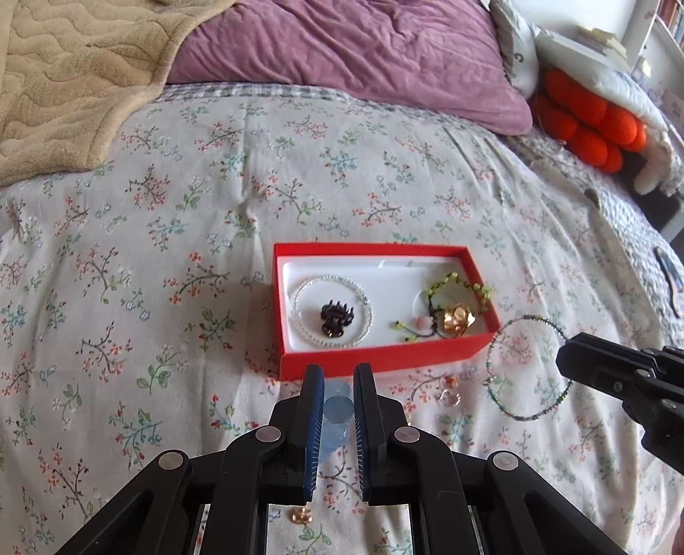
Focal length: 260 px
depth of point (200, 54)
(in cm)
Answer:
Approximately 40.4 centimetres.
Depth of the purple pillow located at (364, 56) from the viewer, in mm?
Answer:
Approximately 477 millimetres.
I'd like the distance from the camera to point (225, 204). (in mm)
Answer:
Approximately 321 millimetres.
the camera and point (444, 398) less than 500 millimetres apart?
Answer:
Yes.
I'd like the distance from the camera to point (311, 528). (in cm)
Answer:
Approximately 17.1 centimetres.
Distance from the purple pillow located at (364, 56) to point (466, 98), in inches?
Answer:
Approximately 9.4 inches.
